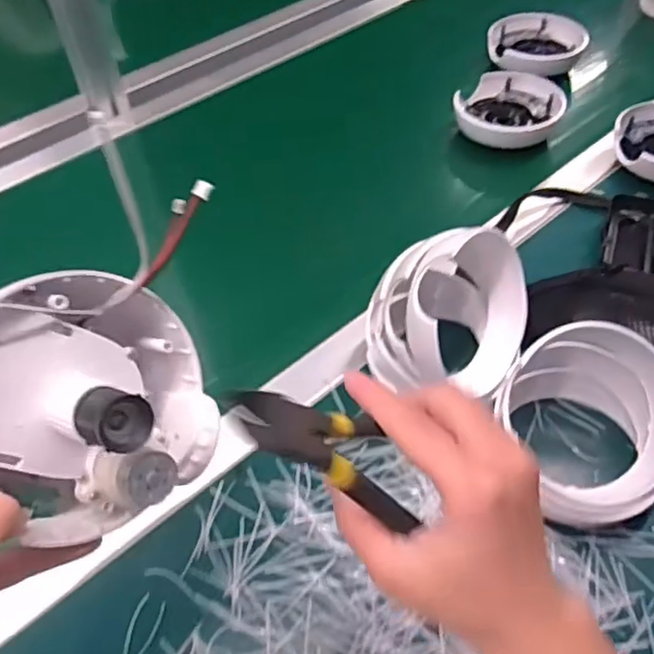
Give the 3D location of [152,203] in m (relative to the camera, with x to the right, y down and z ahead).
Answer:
(-0.259, -0.184, 0.944)

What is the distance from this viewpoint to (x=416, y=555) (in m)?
0.250

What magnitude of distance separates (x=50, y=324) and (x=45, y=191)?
0.580 meters

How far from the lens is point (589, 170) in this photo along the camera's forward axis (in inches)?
26.91

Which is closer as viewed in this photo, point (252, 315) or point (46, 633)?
point (46, 633)

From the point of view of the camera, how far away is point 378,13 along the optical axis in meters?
0.984

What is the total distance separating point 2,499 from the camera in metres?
0.246

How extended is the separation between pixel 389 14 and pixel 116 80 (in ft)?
1.580

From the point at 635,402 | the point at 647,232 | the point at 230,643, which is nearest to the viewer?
the point at 230,643

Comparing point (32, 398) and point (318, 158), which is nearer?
point (32, 398)

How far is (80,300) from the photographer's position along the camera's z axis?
0.908ft

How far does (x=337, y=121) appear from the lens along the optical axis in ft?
3.610

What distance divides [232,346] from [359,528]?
898 millimetres

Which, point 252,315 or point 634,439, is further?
point 252,315

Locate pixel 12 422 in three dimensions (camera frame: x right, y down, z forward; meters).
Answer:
(-0.131, 0.040, 0.265)

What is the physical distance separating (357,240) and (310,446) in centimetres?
95.0

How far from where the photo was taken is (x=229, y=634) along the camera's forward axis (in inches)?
15.41

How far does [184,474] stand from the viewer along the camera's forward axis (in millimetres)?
298

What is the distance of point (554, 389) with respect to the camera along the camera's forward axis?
19.25 inches

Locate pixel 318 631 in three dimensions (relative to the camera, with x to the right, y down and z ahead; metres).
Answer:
(-0.005, 0.187, 0.391)

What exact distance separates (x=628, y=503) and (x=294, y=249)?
0.822 meters

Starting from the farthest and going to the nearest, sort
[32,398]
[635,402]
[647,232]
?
[647,232] > [635,402] > [32,398]

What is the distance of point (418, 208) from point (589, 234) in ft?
1.861
